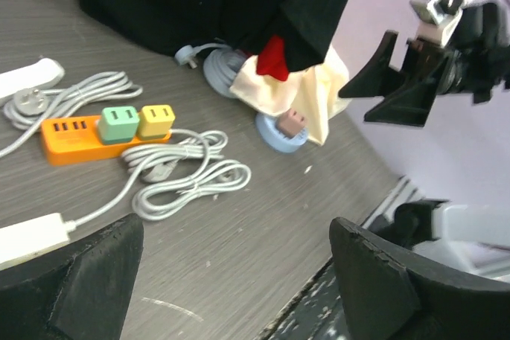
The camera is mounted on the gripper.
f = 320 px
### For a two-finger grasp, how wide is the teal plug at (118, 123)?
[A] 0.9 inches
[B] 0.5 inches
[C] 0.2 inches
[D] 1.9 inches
D

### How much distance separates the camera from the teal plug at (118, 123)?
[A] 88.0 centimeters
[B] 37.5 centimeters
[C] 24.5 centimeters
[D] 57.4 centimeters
B

